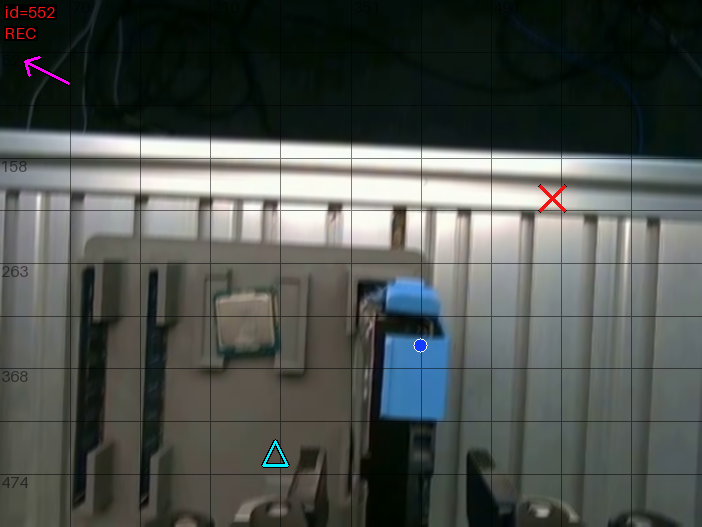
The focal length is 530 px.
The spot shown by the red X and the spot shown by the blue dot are 0.202 m apart.
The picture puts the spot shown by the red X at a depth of 0.324 m.
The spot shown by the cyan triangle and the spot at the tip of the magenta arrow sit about 1.263 m from each other.
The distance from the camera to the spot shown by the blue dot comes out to 0.165 m.
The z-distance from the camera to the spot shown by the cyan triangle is 0.319 m.
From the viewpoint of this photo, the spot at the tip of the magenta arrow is 1.206 m away.
